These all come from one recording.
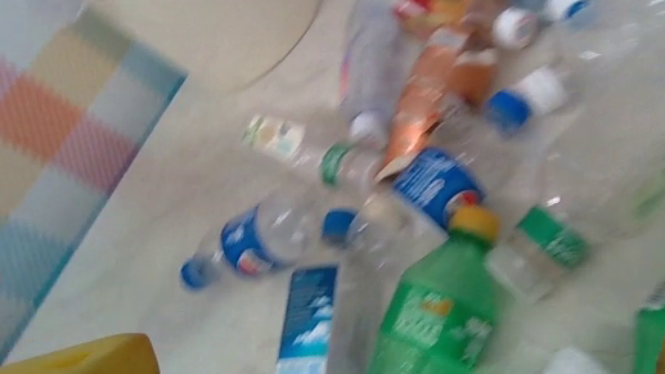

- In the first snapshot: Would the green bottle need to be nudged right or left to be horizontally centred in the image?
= left
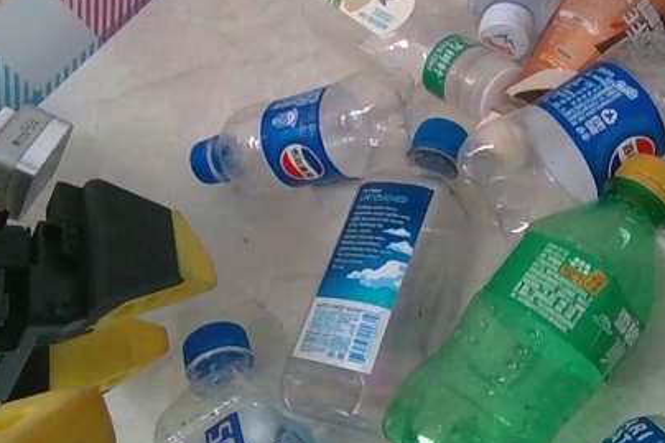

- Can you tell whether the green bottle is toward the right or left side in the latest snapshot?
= right
